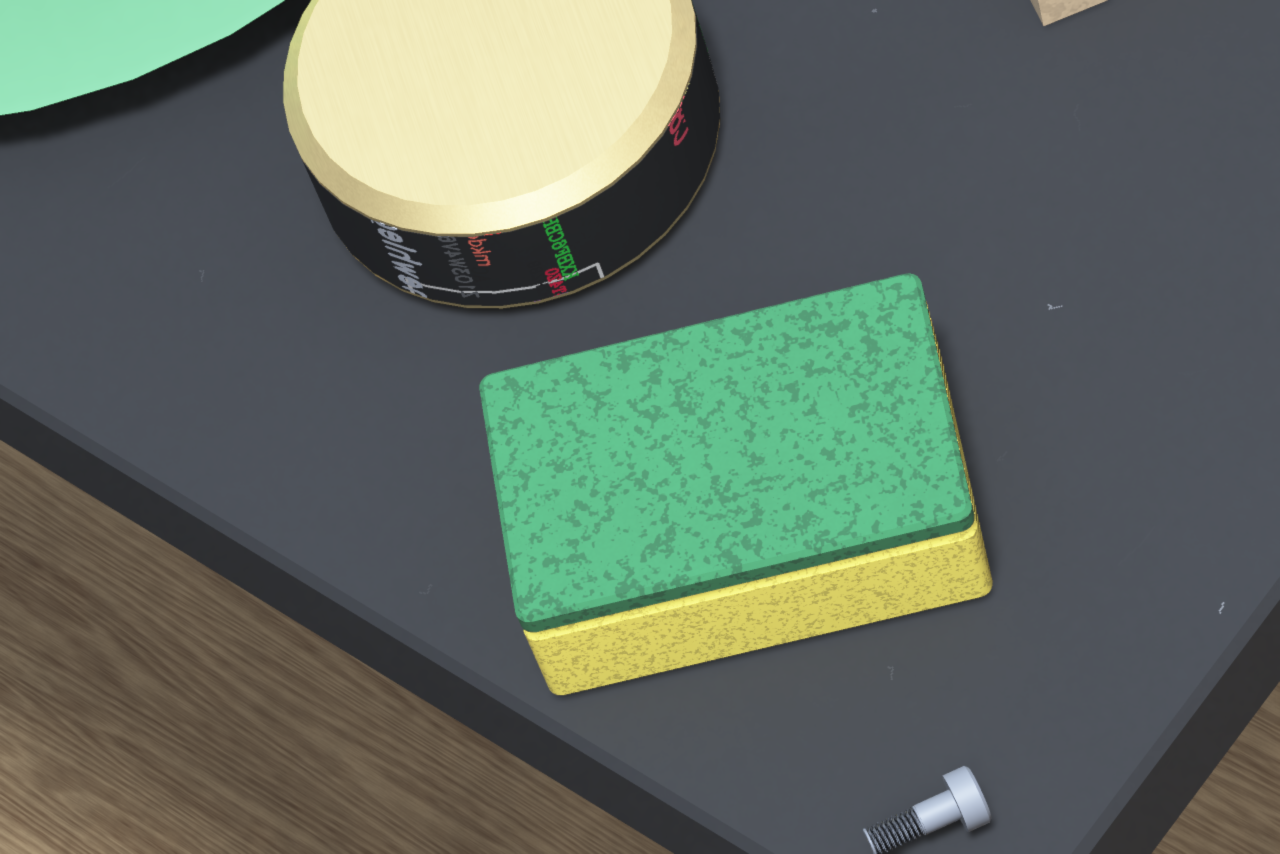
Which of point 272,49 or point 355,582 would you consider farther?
point 272,49

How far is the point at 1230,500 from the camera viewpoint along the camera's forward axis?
903mm

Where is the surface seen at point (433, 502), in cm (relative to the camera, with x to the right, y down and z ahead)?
(-4.1, 1.5, 93.9)

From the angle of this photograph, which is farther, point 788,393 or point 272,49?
point 272,49

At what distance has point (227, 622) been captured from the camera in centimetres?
202.4

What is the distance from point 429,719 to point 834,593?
1.10m

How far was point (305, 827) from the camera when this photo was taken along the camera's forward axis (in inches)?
77.32

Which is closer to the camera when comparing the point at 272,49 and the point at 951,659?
the point at 951,659

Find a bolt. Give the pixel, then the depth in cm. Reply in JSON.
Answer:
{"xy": [935, 813], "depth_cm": 87.1}

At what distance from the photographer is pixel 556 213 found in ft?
3.06

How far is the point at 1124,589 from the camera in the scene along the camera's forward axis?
2.945ft

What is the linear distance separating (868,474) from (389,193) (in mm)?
119

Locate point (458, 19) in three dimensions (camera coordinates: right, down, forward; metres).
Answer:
(-0.036, -0.082, 0.956)

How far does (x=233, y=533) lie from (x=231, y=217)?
76 millimetres

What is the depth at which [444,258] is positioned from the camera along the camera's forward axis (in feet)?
3.09

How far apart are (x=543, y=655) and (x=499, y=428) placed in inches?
1.78

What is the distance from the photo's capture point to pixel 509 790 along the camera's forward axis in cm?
195.4

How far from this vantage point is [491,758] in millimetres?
1964
